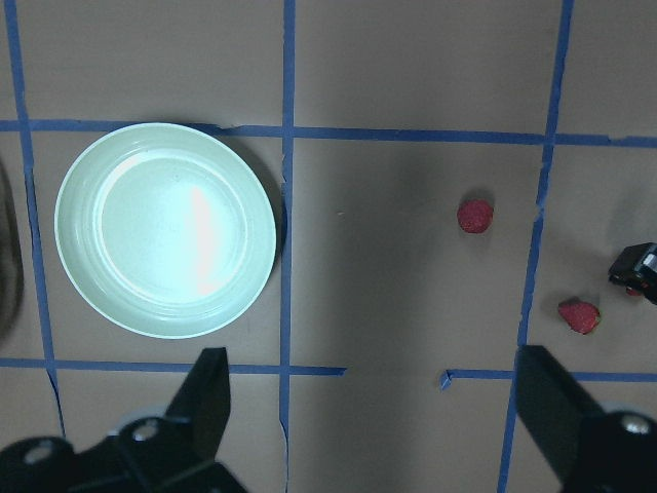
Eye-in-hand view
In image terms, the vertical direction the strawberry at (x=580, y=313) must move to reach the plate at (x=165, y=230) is up.
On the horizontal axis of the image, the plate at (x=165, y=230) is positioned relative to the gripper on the left.
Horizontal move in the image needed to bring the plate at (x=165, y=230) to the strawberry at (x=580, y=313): right.
